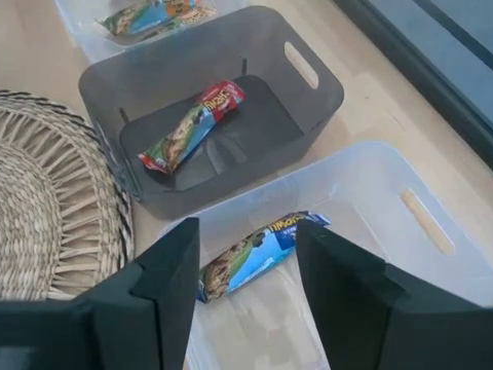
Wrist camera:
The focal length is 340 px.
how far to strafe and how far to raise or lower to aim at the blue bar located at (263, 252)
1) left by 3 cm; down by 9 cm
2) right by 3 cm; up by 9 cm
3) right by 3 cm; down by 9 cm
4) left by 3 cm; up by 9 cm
3) right by 3 cm; down by 9 cm
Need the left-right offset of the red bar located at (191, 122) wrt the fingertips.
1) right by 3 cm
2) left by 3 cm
2) left by 3 cm
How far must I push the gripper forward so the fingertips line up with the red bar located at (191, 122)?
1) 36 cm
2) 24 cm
2) 24 cm
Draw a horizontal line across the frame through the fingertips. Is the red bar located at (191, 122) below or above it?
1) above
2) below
1) above
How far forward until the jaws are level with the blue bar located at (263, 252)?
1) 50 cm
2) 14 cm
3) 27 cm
2) 14 cm
